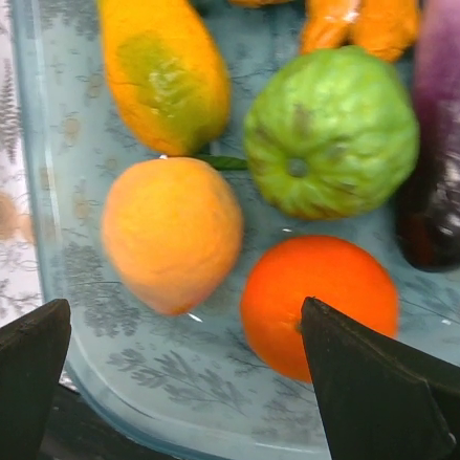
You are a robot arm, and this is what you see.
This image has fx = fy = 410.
| the green fruit distance from lens | 15.5 cm |
| the green fruit width (real) | 6.9 cm |
| 3D distance between the green fruit at [331, 128] and the purple eggplant at [451, 201] | 6.7 cm |
